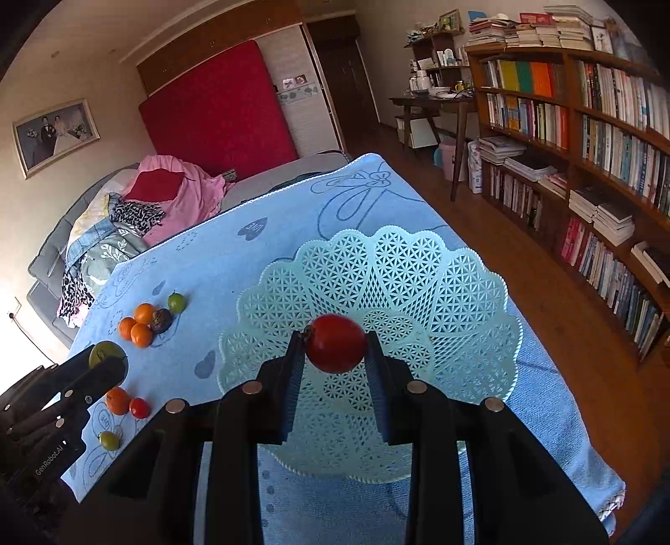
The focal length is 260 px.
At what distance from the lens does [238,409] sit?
67 millimetres

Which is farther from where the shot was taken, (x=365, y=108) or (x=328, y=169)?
(x=365, y=108)

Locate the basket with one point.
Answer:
[419, 273]

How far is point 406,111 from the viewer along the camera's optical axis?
2240mm

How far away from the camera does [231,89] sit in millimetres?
2306

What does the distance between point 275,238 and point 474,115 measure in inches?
73.89

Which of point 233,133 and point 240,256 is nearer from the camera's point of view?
point 240,256

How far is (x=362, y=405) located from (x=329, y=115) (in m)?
3.582

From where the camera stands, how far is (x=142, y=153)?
233.3 centimetres

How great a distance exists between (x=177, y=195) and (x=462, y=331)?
195.8 centimetres

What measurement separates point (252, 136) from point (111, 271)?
2482 mm

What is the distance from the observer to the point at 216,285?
0.363 m

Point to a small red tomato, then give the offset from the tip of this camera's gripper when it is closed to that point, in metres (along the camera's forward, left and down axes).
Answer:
(139, 408), offset (0.080, 0.227, 0.120)

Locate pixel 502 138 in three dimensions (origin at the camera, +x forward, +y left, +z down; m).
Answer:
(1.255, -1.132, -0.906)

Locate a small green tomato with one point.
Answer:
(109, 440)

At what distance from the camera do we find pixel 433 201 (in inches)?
70.33

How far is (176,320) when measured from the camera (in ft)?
1.087

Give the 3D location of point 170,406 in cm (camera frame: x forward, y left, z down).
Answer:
(6.4, 5.3, 4.3)

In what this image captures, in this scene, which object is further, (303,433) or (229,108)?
(229,108)

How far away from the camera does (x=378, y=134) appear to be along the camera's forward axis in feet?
13.066
